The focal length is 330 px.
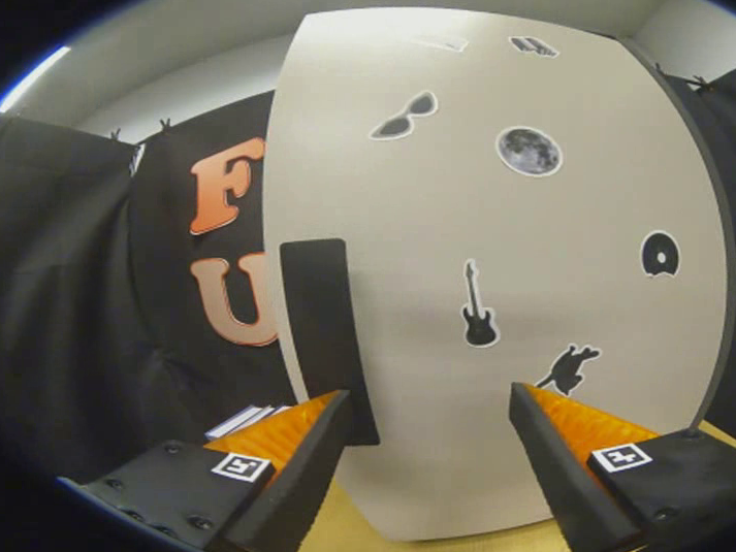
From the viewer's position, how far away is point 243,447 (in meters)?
0.094

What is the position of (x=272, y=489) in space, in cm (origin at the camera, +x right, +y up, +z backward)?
(-2.9, -6.5, -6.8)

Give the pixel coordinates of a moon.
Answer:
[529, 152]

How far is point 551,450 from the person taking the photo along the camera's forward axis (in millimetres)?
79

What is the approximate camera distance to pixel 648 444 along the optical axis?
0.057 metres

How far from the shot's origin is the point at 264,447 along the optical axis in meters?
0.095

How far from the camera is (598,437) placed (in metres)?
0.076

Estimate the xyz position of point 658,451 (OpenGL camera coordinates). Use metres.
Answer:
(0.076, -0.058, -0.051)

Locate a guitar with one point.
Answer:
[473,314]

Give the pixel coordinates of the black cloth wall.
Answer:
[68,287]

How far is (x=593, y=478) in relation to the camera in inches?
2.18

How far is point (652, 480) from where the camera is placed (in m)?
0.040

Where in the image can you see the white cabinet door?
[418,234]

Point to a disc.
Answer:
[659,256]

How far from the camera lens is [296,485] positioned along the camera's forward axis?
0.074 m
